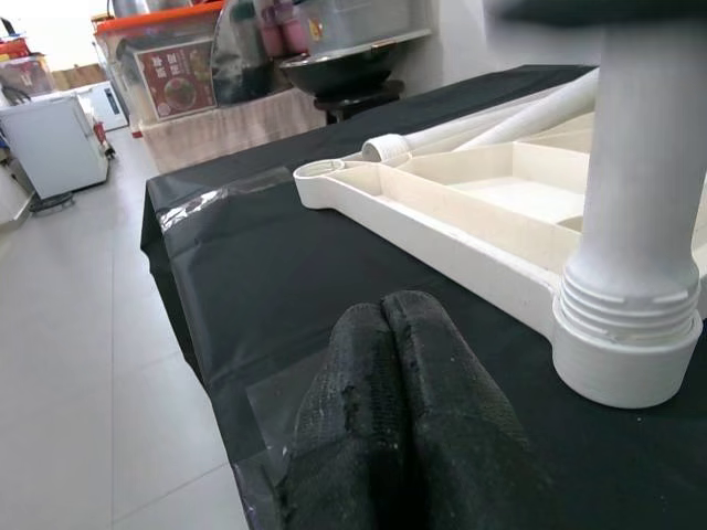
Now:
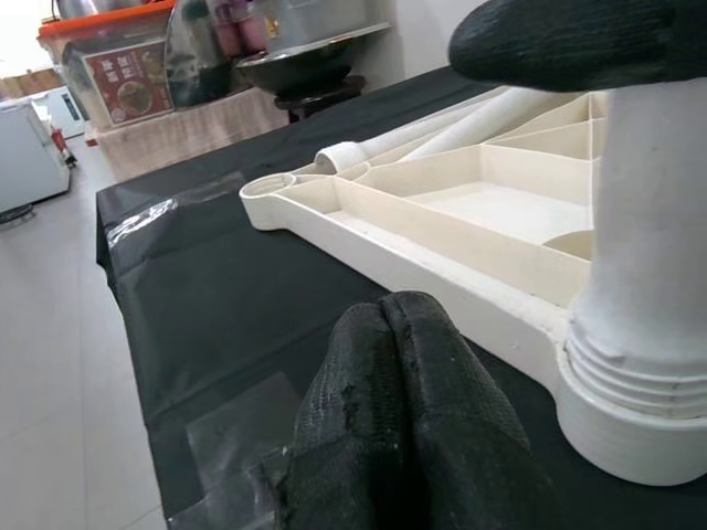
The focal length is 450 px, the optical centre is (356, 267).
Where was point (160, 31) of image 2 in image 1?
[208, 31]
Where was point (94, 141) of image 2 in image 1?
[139, 133]
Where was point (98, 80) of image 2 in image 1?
[148, 75]
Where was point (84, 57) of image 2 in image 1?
[136, 54]
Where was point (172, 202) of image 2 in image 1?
[222, 191]
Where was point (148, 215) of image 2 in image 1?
[199, 203]
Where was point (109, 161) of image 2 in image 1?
[153, 153]
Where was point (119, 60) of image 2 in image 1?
[169, 57]
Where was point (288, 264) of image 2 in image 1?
[336, 252]
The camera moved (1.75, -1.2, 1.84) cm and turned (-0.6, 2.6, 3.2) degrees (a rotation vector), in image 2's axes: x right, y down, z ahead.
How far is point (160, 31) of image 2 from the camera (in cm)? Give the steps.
Match in image 1: (208, 31)
Lens distortion: small
Without the rotation = (208, 31) rotated by (0.6, -2.6, -3.2) degrees = (171, 30)
Shift in x = 171 - 160 = 11 px
Pixels from centre = 171 - 356 = -185 px
Depth = (focal length * move right - pixels from centre * move ahead) / shift = (450 * 1.75 - (-185) * 1.84) / 11 = (787.5 - (-340.4)) / 11 = 1127.9 / 11 = 102.5 cm
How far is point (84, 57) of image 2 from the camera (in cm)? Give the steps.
Match in image 1: (136, 54)
Lens distortion: small
Without the rotation = (136, 54) rotated by (0.6, -2.6, -3.2) degrees = (97, 57)
Shift in x = 97 - 84 = 13 px
Pixels from centre = 97 - 356 = -259 px
Depth = (focal length * move right - pixels from centre * move ahead) / shift = (450 * 1.75 - (-259) * 1.84) / 13 = (787.5 - (-476.56)) / 13 = 1264.06 / 13 = 97.2 cm
